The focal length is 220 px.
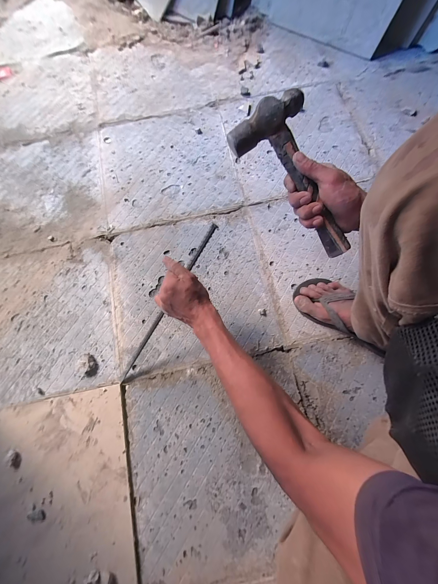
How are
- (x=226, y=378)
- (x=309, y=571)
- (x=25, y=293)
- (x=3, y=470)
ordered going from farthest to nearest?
1. (x=25, y=293)
2. (x=3, y=470)
3. (x=226, y=378)
4. (x=309, y=571)

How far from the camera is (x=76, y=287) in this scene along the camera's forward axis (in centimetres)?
58.1

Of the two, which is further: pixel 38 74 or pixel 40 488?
pixel 38 74

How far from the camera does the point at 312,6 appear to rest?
2.389 ft

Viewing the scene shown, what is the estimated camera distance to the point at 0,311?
567mm

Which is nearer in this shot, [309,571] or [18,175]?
[309,571]

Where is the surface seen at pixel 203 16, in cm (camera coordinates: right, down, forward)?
(-5.5, -97.1, 78.8)

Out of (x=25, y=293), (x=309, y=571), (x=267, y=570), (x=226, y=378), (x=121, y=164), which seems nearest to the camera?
(x=309, y=571)

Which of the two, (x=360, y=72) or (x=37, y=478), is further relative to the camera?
(x=360, y=72)

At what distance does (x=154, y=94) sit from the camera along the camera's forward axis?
73.7 cm

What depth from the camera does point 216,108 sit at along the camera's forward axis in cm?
70.7

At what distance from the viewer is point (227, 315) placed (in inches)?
21.58

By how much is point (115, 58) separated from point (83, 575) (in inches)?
54.76

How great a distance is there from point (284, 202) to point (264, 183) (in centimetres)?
8.4

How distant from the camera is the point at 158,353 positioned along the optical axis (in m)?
0.533

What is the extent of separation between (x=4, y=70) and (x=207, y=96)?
727 millimetres

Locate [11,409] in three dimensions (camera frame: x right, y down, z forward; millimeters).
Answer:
(-466, 262, 500)

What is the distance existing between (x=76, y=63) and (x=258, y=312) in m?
1.059

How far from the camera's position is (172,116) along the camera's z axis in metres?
0.712

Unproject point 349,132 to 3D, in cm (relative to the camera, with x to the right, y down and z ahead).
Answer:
(39.6, -48.3, 67.6)

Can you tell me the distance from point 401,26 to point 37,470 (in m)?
1.537

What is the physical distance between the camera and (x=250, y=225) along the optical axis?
0.613 m

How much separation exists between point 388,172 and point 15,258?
81.4 centimetres
